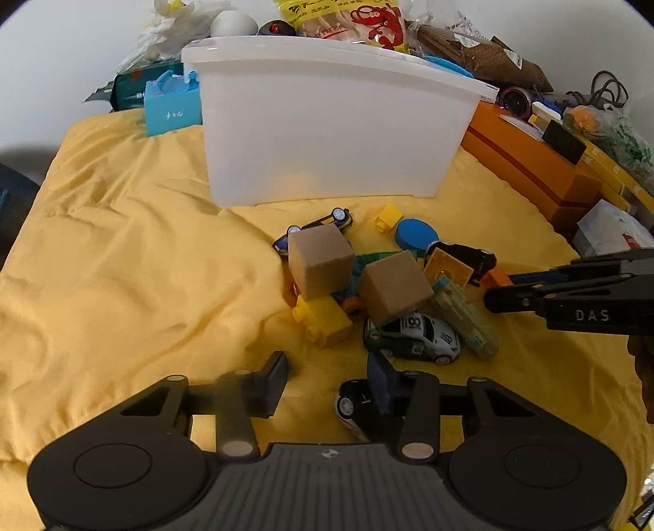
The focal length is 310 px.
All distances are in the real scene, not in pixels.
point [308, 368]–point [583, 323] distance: 15.1 cm.
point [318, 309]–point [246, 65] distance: 16.5 cm.
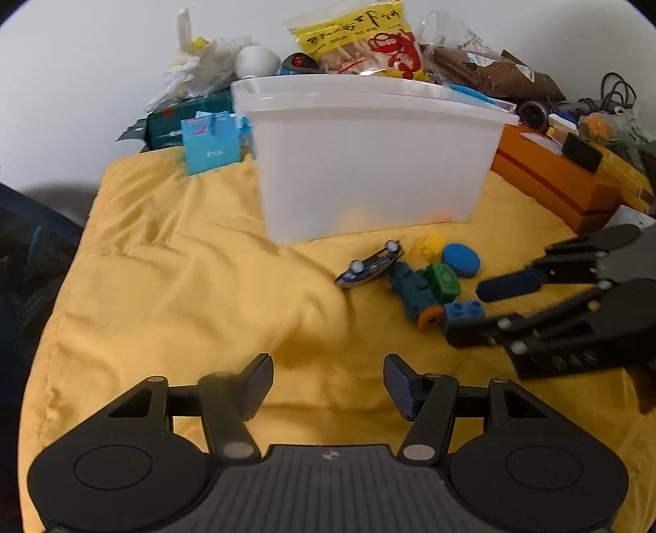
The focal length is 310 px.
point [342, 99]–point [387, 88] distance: 21.6 cm.
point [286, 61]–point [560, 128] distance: 57.3 cm.
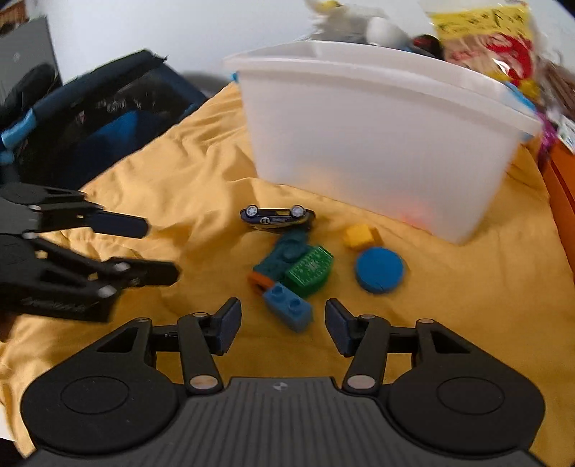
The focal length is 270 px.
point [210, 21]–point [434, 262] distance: 100.0 cm.
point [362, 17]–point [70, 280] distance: 68.0 cm.
